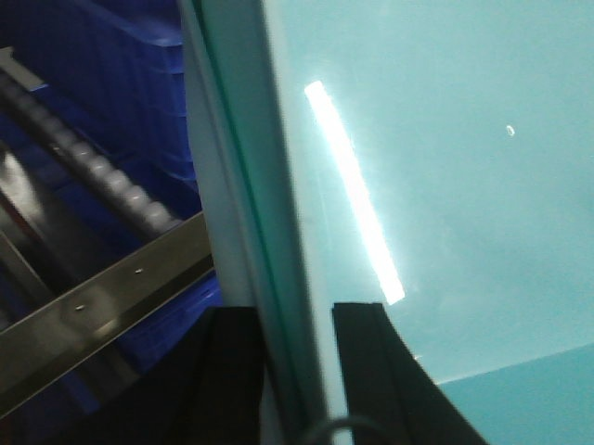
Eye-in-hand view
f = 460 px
1. What depth would a depth sensor at the camera report for the surface at (527, 46) in inches? Number only.
8.5
2. how far apart the surface at (346, 105) and the surface at (266, 360)
I need it in inches. Number only.
4.6
3. Looking at this photo, what's the depth of the surface at (82, 72) in inches? Number only.
21.9
